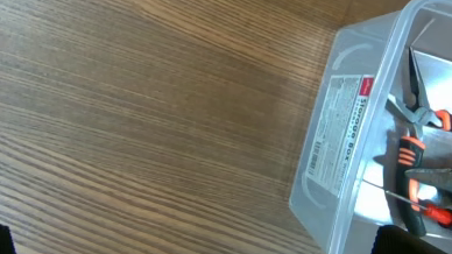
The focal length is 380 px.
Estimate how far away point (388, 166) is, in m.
0.334
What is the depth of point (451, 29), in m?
0.328
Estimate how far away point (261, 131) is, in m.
0.313
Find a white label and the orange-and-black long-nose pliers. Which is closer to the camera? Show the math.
White label: pixel (350, 89), depth ≈ 25.8 cm
Orange-and-black long-nose pliers: pixel (417, 113), depth ≈ 31.7 cm
Comparison: 25.8 < 31.7
Closer to the camera: white label
